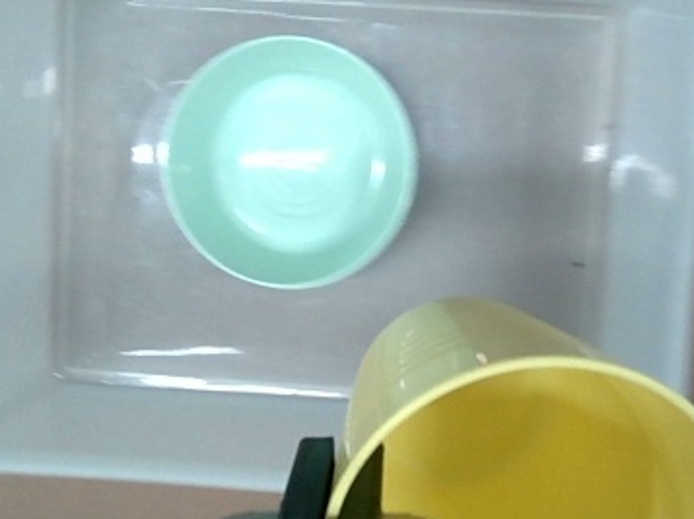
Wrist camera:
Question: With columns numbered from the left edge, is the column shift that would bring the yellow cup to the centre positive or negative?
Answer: negative

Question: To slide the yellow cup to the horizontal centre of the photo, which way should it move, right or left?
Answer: left

